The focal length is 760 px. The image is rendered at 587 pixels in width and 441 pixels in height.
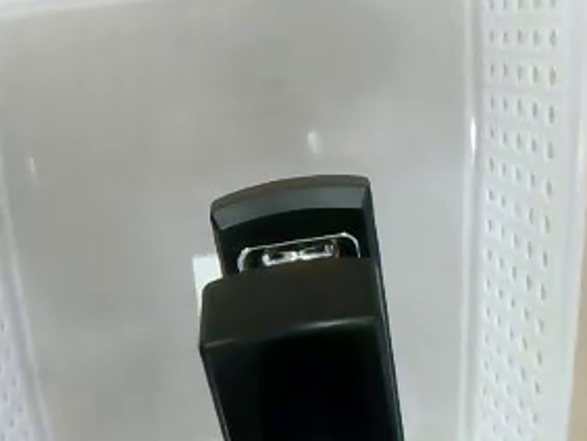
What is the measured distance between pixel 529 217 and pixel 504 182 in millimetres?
22

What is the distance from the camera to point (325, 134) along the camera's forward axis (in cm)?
28.5

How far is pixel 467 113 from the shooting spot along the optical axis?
0.286 m

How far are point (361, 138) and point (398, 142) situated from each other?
1.5 centimetres

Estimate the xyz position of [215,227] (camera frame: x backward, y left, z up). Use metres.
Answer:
(-0.142, 0.015, -0.001)

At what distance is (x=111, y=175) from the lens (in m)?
0.281

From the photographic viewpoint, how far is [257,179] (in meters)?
0.287

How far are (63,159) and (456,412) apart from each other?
7.68 inches

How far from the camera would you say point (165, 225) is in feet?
0.941

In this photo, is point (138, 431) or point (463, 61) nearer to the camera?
point (463, 61)

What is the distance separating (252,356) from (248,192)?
0.162ft

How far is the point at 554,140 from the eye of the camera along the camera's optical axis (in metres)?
0.231

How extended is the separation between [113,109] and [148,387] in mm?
113

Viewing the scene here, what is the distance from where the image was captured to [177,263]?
0.291 m

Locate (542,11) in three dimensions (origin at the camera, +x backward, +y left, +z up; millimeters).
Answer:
(-228, -78, 69)

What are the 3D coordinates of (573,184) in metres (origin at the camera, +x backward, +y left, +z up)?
(-0.223, -0.086, 0.013)

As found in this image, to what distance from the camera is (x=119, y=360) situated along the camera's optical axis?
29.7 cm

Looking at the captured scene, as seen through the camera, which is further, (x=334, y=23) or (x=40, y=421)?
(x=40, y=421)

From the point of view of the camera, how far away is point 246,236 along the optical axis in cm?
14.2

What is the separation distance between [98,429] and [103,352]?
36 mm
